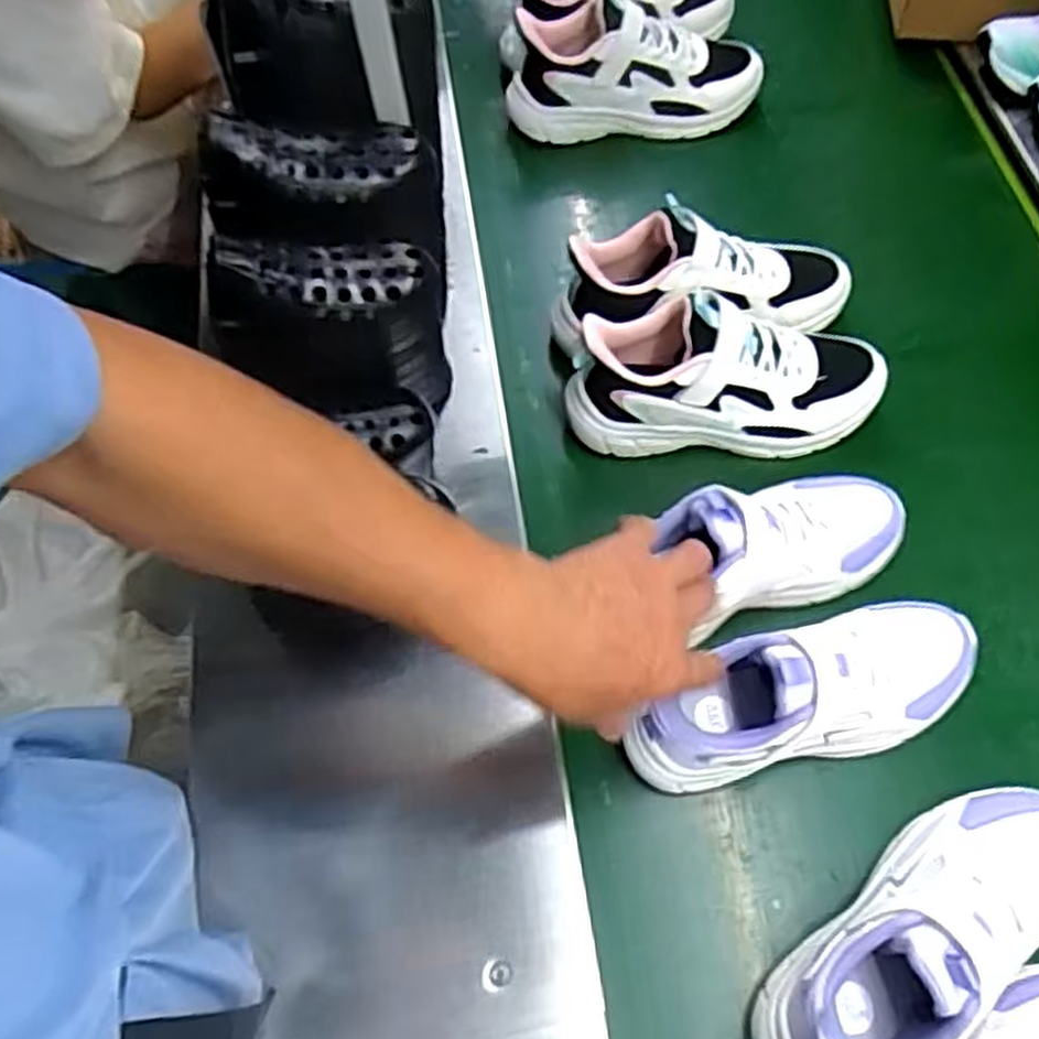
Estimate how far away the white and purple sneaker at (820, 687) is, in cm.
57.6
